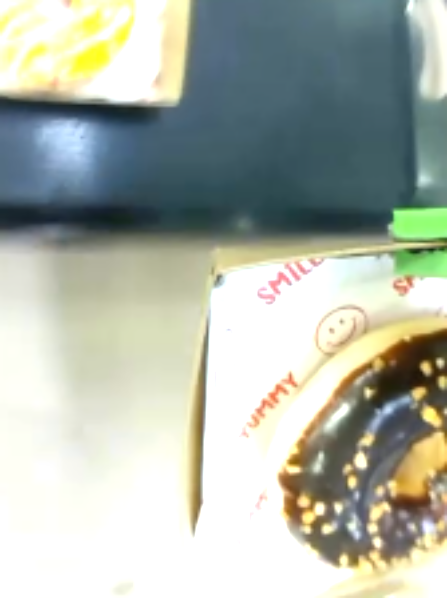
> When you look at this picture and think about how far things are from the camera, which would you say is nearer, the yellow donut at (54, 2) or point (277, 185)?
The yellow donut at (54, 2)
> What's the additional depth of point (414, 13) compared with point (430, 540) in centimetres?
21.4 cm
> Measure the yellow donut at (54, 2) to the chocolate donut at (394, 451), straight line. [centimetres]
25.5 cm
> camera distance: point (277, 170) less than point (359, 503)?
No
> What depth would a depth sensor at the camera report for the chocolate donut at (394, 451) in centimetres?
14.4 cm
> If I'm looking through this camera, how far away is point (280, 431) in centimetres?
14.4 cm
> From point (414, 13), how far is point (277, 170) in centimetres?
17.5 cm
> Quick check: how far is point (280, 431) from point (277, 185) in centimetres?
22.6 cm
